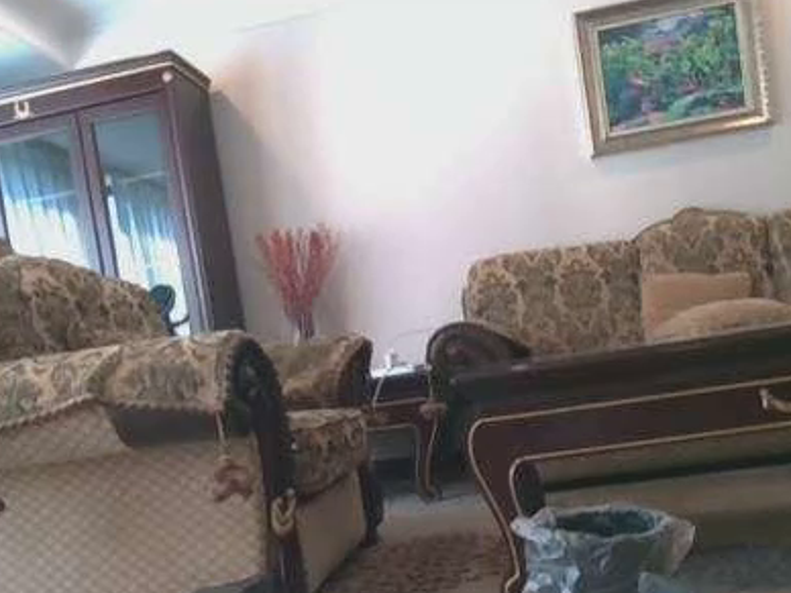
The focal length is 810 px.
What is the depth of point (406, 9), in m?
3.785
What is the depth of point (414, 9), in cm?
378.0
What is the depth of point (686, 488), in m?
2.700
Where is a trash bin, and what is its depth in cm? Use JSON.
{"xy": [588, 553], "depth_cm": 114.6}
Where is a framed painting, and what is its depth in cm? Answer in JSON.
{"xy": [675, 64], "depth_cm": 360.1}
